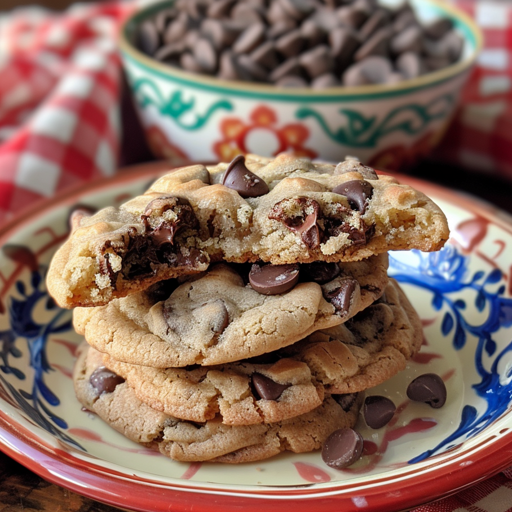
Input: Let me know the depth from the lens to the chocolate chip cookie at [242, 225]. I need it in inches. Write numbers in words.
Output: Eight inches
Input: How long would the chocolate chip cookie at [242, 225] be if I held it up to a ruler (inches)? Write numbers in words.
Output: Three inches
